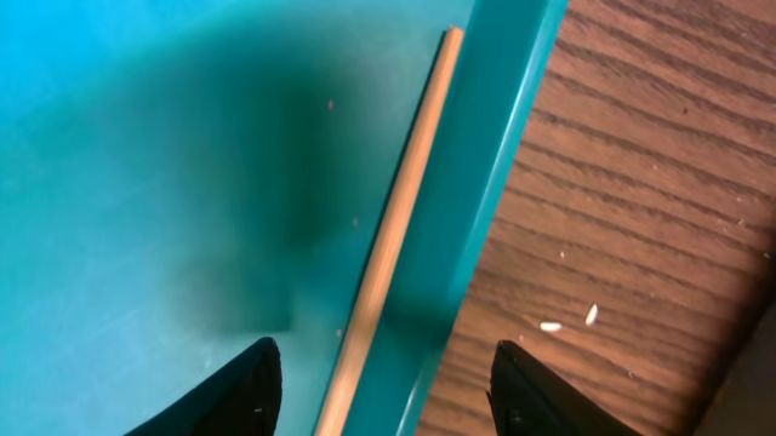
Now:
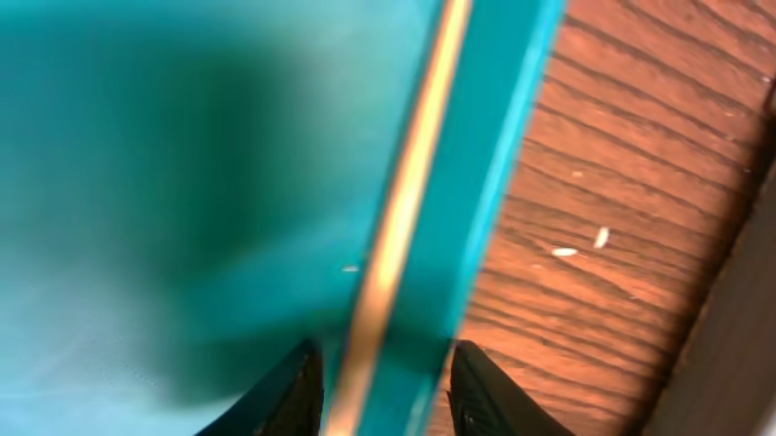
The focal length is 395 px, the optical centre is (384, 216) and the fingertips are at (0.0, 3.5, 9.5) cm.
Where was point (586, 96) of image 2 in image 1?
[571, 184]
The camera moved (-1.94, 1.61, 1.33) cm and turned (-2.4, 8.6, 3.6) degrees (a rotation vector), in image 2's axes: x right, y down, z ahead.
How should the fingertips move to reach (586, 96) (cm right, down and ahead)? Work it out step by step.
Same point in image 1: (571, 184)
Lens distortion: small
With the camera's turn undone = (571, 184) rotated by (2.4, -8.6, -3.6) degrees = (501, 160)
Parallax in x = 501 - 586 = -85 px
Pixels from centre = 501 - 384 = 117 px
Depth = (focal length · move right - pixels from centre · move ahead) / parallax = (395 · (-1.94) - 117 · 1.33) / (-85) = (-766.3 - 155.61) / (-85) = -921.91 / (-85) = 10.8 cm
Right of the camera = (x - centre x) · depth / focal length = (586 - 384) · 10.8 / 395 = 5.5 cm
Down from the camera = (y - centre y) · depth / focal length = (96 - 216) · 10.8 / 395 = -3.3 cm
Offset = (right, down, depth) - fingertips = (5.5, -3.3, 10.8) - (0.0, 3.5, 9.5) = (5.5, -6.8, 1.3) cm
Would the fingertips close on that exact spot? no
